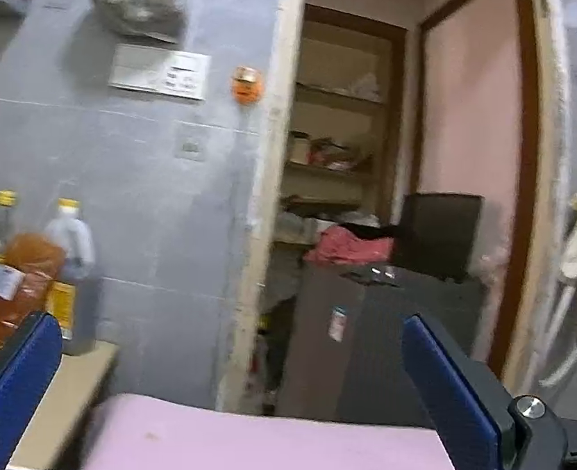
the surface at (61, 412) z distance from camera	0.445 m.
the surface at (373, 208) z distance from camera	2.134 m.
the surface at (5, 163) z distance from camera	0.655 m.
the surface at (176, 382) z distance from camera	0.760 m.
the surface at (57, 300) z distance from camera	0.602 m.
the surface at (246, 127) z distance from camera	0.751 m.
